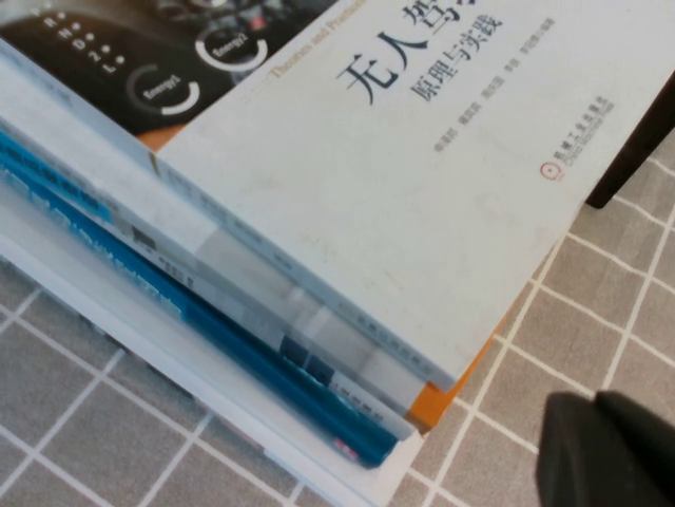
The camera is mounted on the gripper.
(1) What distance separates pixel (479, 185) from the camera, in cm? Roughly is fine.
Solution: About 19cm
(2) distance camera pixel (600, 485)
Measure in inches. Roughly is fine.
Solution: About 3in
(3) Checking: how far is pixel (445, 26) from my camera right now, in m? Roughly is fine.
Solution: About 0.22m
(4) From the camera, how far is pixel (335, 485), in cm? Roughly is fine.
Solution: About 24cm
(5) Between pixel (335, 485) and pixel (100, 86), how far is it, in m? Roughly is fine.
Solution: About 0.16m
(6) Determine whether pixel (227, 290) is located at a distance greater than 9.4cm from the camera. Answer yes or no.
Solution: Yes
